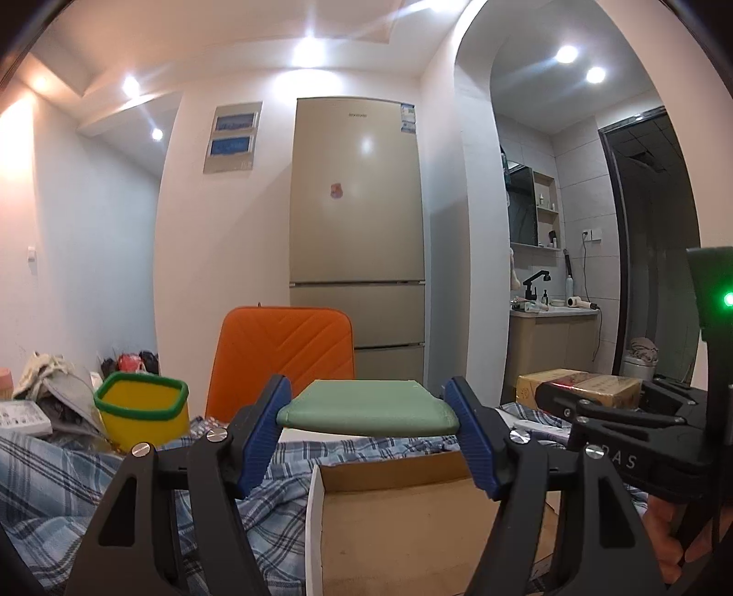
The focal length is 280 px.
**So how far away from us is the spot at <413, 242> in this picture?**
The depth is 1.067 metres.

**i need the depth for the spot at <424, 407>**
Its depth is about 0.107 metres.

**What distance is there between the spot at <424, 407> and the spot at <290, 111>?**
My estimate is 1.857 metres.

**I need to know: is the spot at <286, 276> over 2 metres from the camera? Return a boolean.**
False

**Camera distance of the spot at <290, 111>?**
I'd estimate 1.397 metres.

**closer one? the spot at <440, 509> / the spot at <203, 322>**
Looks like the spot at <440, 509>.

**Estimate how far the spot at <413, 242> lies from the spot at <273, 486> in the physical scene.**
About 0.974 metres.

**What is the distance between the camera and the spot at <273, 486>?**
The depth is 0.250 metres.

